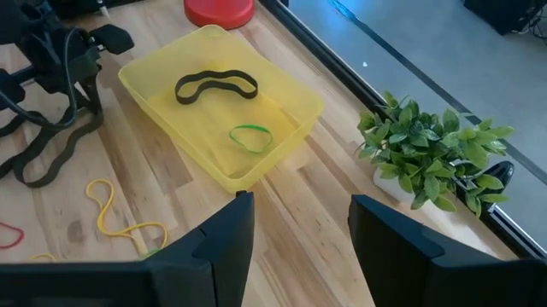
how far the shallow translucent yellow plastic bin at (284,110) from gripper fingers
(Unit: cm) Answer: approx. 37.0 centimetres
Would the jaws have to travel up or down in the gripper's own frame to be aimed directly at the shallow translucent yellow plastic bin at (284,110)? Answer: down
